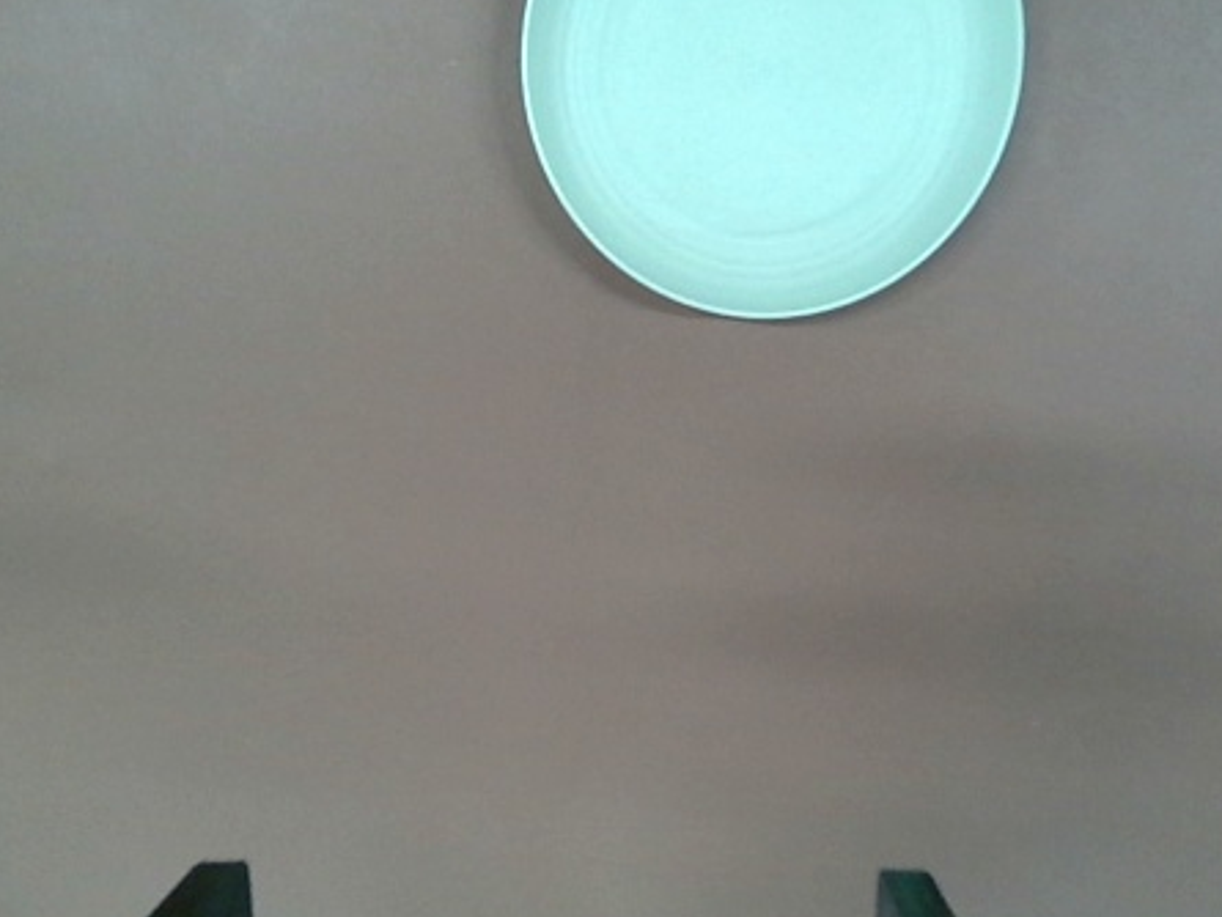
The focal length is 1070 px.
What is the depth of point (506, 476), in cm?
55.7
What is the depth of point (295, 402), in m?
0.544
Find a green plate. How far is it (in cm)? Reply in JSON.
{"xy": [775, 28], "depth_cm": 49.0}
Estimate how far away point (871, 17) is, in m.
0.488
